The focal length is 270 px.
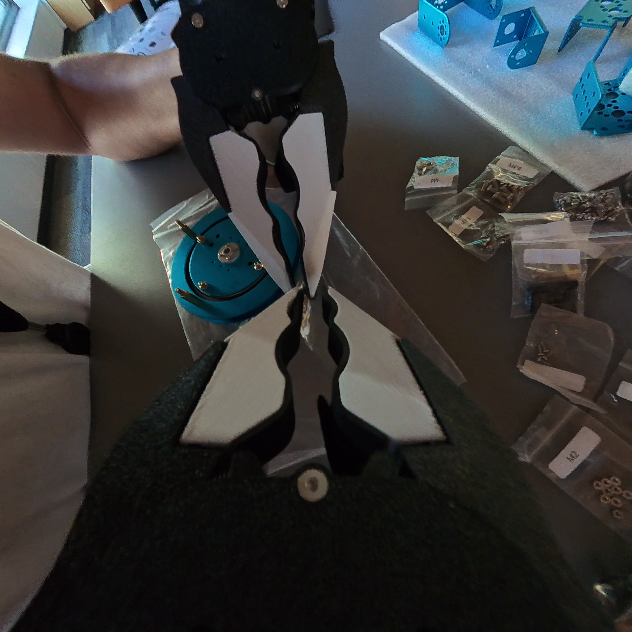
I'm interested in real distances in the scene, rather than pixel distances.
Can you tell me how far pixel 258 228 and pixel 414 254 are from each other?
0.419 feet

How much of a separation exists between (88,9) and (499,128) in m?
5.129

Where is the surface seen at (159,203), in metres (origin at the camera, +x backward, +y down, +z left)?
(-0.324, -0.137, 0.191)

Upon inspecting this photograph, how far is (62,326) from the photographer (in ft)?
0.827

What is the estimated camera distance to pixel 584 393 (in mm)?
154

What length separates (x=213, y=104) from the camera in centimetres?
14.1

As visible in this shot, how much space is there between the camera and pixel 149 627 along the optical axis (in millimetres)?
36

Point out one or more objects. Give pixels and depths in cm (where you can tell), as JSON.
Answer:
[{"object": "white foam sheet", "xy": [479, 68], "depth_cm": 26.2}, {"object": "blue round plate", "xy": [219, 266], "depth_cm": 22.9}, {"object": "small bag", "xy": [305, 319]}]

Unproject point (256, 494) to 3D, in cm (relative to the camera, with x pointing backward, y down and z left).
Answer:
(-5.0, 3.4, 1.1)

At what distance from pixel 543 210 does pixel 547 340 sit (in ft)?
0.336

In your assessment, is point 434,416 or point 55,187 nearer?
point 434,416

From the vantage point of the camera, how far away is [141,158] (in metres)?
0.361

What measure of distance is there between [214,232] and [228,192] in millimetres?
105

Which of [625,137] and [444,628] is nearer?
[444,628]

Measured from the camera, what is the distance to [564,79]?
0.231m

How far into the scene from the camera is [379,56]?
317 mm

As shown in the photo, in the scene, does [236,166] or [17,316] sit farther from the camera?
[17,316]

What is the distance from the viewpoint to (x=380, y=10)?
351 mm
